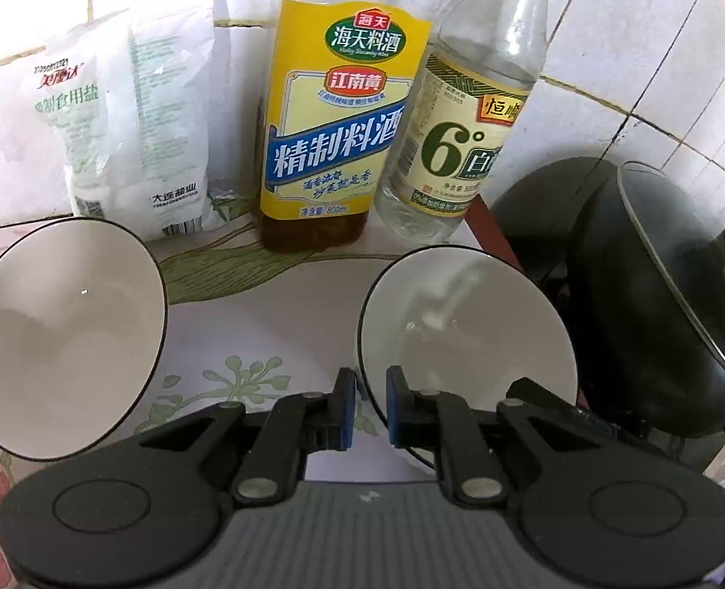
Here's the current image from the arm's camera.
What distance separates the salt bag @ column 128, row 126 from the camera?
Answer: 16 cm
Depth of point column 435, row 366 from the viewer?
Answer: 20 cm
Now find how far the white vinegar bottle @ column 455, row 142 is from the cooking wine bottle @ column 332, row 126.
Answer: 8 cm
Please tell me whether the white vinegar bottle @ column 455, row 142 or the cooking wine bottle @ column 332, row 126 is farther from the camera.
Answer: The white vinegar bottle
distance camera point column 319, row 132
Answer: 18 cm
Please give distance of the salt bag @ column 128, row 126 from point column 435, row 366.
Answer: 21 cm
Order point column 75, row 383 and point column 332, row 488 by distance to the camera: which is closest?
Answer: Point column 332, row 488
